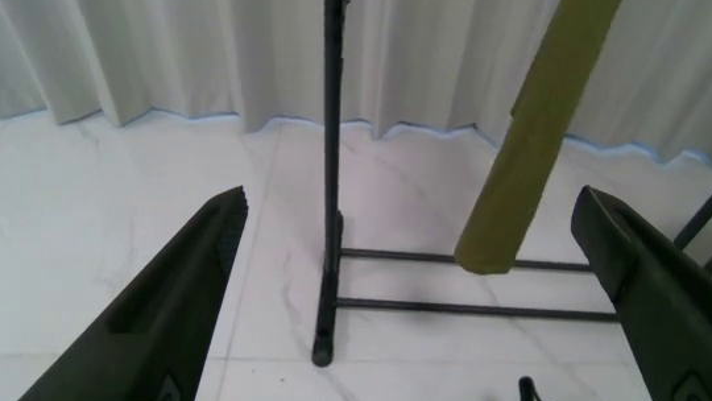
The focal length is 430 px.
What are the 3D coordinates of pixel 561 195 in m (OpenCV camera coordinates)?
(0.619, -0.013, 1.261)

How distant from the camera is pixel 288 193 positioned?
3.896ft

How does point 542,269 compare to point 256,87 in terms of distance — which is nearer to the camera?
point 542,269

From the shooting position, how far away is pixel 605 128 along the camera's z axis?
1417 mm

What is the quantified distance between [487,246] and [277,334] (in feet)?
1.597

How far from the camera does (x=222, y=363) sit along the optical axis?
0.809 meters

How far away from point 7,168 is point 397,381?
45.78 inches

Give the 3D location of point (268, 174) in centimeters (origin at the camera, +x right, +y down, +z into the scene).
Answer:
(-24.5, -7.2, 123.8)

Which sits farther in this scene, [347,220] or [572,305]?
[347,220]

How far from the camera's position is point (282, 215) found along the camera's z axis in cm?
111.9

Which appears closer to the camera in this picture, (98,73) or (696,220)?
(696,220)

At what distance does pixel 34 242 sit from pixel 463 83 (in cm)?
120.7

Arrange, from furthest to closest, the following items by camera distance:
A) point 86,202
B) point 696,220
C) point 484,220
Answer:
point 86,202, point 696,220, point 484,220

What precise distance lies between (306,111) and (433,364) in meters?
0.906

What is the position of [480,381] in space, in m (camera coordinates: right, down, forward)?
(0.244, 0.353, 0.811)

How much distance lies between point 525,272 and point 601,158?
654 millimetres

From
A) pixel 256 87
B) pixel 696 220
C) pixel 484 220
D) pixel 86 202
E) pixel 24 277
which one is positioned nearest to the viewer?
pixel 484 220

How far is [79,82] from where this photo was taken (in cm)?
131.1

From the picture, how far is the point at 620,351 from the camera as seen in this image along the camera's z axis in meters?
0.875

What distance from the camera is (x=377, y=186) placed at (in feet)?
4.077

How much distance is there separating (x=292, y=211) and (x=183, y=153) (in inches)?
15.95

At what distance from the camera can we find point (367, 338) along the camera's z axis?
34.15 inches

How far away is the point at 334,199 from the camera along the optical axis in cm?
75.8
